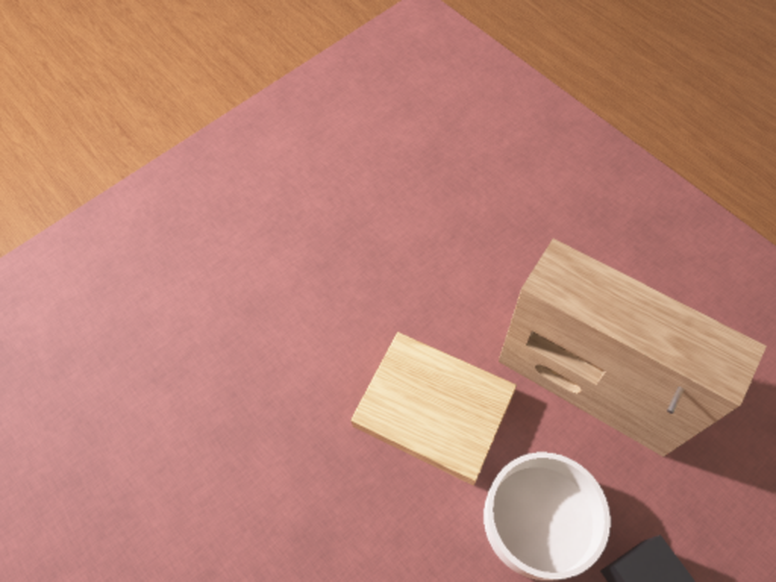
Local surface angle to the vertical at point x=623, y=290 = 90°
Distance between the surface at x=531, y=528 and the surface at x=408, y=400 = 16.8 cm
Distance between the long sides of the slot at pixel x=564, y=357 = 3.7 cm
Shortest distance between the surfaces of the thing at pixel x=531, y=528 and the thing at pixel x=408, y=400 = 1.6 cm
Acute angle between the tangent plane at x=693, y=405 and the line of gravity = 0°
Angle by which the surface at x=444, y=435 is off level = 0°
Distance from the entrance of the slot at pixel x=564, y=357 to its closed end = 1.5 cm
